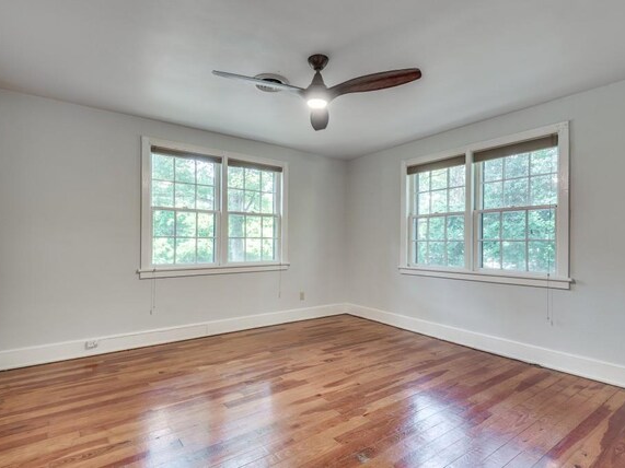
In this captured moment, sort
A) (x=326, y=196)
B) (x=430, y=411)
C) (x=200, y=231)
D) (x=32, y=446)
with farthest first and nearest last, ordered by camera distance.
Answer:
1. (x=326, y=196)
2. (x=200, y=231)
3. (x=430, y=411)
4. (x=32, y=446)

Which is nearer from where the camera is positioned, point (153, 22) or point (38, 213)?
point (153, 22)

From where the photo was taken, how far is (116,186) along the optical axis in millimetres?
3685

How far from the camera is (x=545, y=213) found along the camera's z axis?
11.3ft

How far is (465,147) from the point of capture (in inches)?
160

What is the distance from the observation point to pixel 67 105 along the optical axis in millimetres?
3420

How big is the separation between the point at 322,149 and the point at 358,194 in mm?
938

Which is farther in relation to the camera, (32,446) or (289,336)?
(289,336)

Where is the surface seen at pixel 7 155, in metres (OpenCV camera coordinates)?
(-2.78, -0.71, 3.15)

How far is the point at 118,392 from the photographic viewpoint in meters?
2.69

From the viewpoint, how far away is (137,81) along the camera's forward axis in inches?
117

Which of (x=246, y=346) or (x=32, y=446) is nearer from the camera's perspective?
(x=32, y=446)

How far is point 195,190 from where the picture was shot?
4.24 meters

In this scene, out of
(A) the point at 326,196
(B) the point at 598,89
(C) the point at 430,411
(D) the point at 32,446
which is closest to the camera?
(D) the point at 32,446

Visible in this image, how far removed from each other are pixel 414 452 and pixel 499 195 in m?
2.87

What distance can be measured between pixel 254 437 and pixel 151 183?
116 inches

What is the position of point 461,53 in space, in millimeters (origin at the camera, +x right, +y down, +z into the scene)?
(1066, -1299, 2528)

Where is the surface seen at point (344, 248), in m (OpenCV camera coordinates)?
(0.51, 0.24, 5.72)

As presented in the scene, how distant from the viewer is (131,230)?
3.76 m

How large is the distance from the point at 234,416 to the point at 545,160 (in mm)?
3601

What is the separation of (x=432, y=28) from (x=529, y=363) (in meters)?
3.13

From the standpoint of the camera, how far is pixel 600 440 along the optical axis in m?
2.13

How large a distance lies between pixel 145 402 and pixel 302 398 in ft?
3.74
